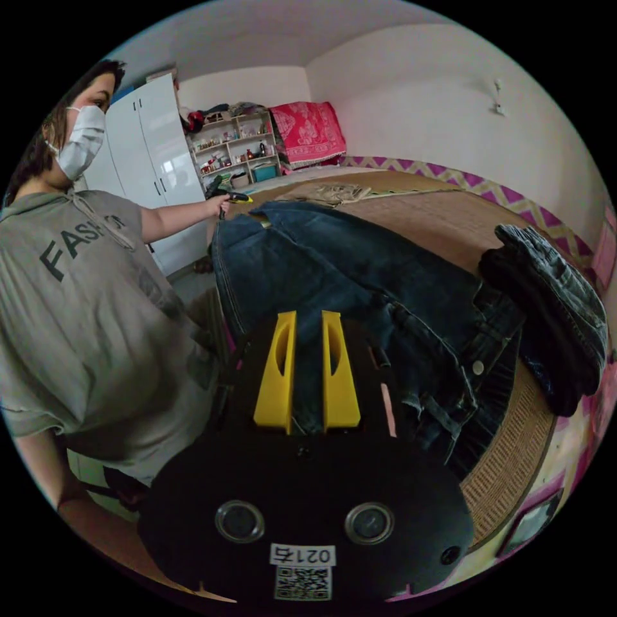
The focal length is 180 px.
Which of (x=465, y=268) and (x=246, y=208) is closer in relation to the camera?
(x=465, y=268)

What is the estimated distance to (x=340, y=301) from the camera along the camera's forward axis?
0.336 m

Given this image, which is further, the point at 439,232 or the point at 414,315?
the point at 439,232

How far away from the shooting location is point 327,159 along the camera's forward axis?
6.975 feet

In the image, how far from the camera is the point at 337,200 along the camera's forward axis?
72.7 cm

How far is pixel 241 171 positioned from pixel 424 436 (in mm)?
3307

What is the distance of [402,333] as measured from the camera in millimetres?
258

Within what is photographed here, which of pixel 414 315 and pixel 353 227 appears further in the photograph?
pixel 353 227

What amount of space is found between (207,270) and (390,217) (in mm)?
2483

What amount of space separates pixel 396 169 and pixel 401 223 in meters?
1.843

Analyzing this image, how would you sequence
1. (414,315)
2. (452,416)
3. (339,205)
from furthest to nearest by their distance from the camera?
(339,205), (414,315), (452,416)

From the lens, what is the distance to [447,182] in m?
1.175

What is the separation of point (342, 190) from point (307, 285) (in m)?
0.724

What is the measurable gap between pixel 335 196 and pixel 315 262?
0.541 meters

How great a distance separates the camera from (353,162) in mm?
2048

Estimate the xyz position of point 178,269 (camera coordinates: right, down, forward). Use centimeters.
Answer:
(-202.9, -67.3, 237.4)

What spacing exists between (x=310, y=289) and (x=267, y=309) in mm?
97

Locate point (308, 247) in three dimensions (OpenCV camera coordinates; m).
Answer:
(-0.002, -0.183, 0.488)

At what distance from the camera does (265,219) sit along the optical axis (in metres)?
0.757

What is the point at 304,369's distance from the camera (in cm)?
24.4

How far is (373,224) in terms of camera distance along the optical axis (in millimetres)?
524

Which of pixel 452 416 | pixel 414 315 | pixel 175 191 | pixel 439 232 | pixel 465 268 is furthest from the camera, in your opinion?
pixel 175 191

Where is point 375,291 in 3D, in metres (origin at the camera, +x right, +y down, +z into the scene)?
(0.131, -0.042, 0.341)
